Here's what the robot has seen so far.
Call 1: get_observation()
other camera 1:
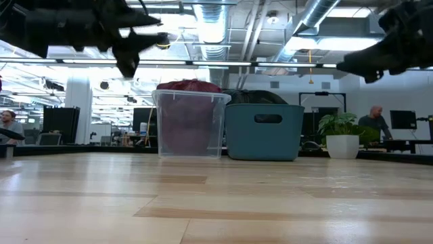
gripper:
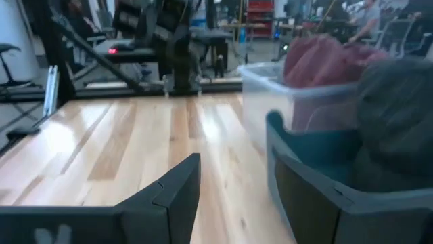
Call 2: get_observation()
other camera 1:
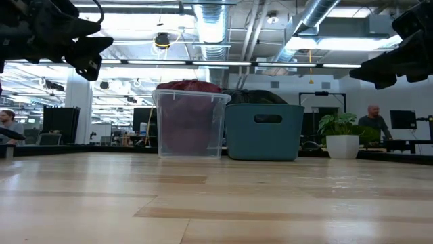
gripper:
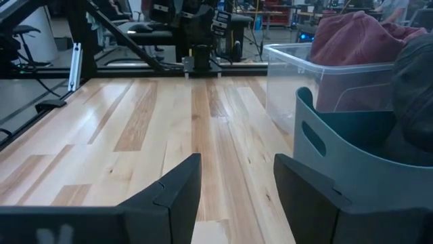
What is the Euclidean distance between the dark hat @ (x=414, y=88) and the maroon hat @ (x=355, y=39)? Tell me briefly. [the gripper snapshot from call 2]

12.7 centimetres

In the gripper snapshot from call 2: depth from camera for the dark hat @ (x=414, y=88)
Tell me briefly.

Roughly 27.6 centimetres.

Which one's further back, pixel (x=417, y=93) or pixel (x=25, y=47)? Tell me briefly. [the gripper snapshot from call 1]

Probably pixel (x=25, y=47).

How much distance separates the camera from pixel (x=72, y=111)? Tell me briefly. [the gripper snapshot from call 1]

About 62.2 centimetres.

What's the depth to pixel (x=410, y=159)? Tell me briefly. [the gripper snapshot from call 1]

Roughly 25.6 centimetres from the viewpoint.

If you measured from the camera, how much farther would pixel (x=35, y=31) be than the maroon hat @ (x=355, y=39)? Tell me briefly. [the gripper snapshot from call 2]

I'd say 289.2 centimetres.

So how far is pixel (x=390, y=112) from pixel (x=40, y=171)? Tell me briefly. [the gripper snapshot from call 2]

It's about 56.0 centimetres.

